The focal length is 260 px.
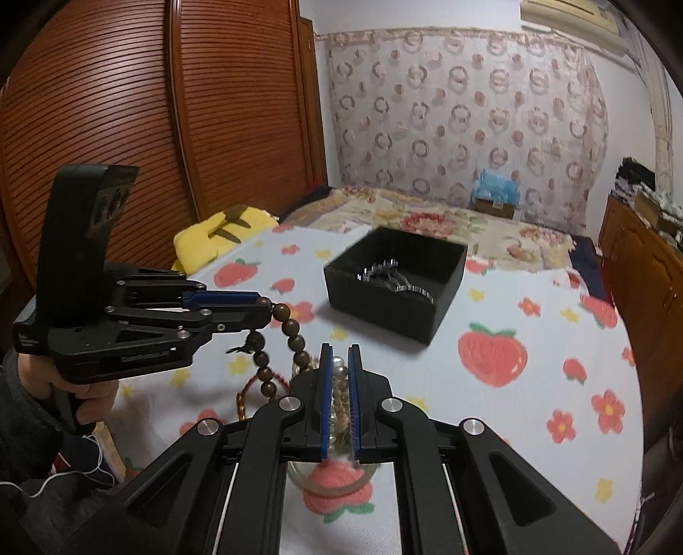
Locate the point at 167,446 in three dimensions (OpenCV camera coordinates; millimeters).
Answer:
(-159, 146, 169)

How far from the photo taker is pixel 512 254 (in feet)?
2.955

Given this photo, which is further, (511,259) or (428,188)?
(428,188)

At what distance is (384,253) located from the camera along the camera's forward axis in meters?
0.364

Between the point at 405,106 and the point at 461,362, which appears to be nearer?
the point at 461,362

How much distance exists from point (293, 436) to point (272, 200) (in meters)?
1.238

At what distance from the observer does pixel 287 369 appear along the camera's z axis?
245 millimetres

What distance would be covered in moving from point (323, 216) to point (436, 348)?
1.003m

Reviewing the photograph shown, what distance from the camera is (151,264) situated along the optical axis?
2.506ft

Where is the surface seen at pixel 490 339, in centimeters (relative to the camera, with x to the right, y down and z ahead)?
(16.0, 5.4, 24.3)

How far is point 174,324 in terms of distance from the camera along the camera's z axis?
12.3cm

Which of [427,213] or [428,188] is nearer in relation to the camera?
[427,213]

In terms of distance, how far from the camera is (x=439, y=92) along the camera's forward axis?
4.768 ft

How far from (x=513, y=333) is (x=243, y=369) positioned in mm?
293

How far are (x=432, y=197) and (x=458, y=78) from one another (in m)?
1.037

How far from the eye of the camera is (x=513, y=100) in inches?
47.18

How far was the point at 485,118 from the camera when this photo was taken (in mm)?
1402
